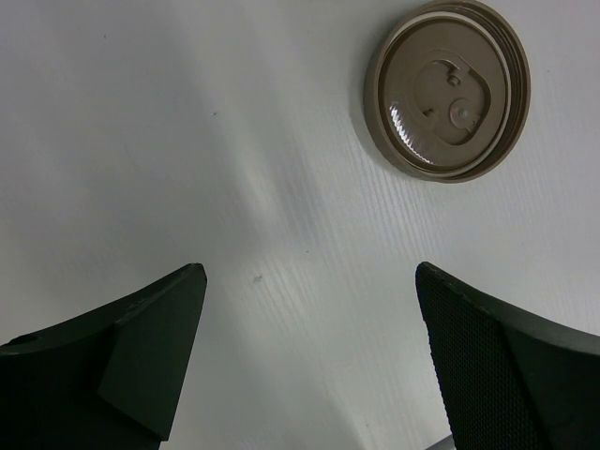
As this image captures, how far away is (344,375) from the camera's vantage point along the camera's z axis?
0.267m

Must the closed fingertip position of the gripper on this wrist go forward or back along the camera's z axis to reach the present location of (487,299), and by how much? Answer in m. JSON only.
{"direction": "back", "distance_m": 0.048}

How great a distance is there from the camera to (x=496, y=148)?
26.1 cm

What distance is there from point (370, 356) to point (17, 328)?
0.747 feet

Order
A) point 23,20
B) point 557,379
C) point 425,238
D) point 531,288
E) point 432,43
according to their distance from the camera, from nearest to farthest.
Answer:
1. point 557,379
2. point 23,20
3. point 432,43
4. point 425,238
5. point 531,288

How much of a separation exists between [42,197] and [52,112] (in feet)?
0.157

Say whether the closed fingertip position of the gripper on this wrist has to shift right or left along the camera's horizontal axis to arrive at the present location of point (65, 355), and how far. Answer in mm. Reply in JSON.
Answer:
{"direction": "left", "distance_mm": 45}

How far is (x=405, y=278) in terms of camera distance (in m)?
0.267

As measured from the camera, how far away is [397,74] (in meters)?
0.235

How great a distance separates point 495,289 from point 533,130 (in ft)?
0.410

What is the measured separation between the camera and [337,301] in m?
0.257

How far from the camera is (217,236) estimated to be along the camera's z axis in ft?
0.758

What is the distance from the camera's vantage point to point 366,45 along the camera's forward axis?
235 millimetres

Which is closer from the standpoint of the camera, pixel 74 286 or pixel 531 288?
pixel 74 286

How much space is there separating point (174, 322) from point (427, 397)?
24.4cm

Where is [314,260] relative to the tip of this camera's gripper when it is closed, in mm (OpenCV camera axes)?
(6, 4, 99)

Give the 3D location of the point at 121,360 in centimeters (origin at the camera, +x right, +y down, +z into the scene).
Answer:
(-4.3, 3.2, 8.6)

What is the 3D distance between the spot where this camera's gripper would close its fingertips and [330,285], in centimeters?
10.9

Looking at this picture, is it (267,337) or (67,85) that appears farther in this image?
(267,337)

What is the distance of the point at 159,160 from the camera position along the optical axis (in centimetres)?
21.6

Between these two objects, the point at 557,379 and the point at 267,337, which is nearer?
the point at 557,379

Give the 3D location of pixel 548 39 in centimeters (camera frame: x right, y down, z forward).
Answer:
(17.9, -13.6, 26.6)

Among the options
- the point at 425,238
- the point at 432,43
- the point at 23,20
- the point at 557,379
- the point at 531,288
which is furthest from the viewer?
the point at 531,288

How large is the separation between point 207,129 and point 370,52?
116 millimetres

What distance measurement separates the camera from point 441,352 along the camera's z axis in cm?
12.1

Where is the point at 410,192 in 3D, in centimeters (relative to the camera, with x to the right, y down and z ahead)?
(7.4, -2.3, 25.8)

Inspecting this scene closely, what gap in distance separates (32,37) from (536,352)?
0.257 meters
